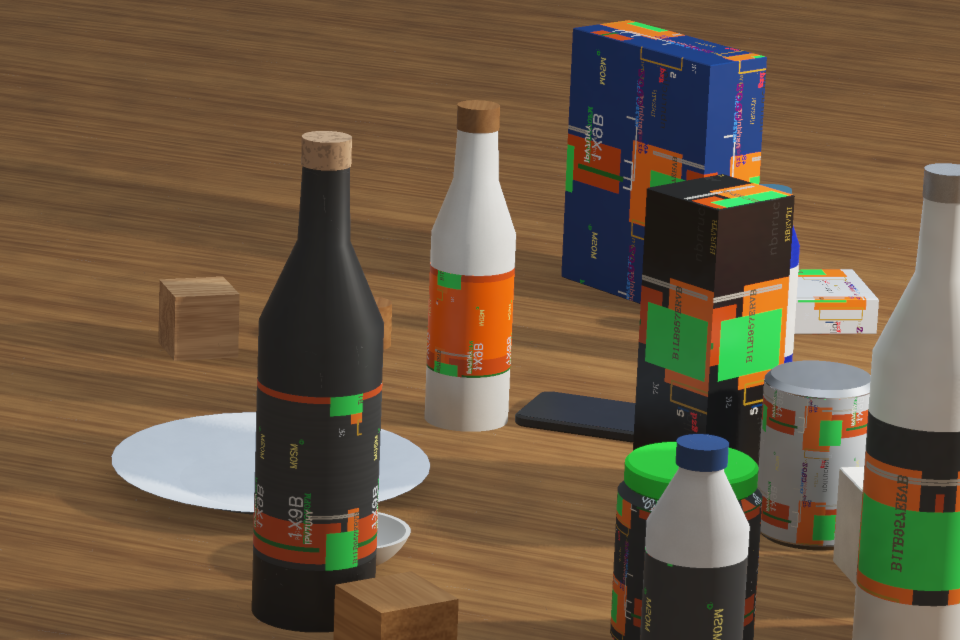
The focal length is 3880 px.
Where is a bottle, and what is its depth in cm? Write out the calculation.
Pixel: (471, 285)
Endpoints: (465, 431), (479, 100)
Size in pixels = √((479 − 465)² + (431 − 100)²) = 331 px
Real size ≈ 23.6 cm
Depth = focal length × real size ÷ size in pixels = 3880 × 23.6 ÷ 331 = 276.6 cm
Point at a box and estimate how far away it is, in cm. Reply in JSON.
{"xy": [834, 303], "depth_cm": 302.3}
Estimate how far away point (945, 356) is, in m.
2.292
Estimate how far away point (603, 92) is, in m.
3.086
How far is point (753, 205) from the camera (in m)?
2.550
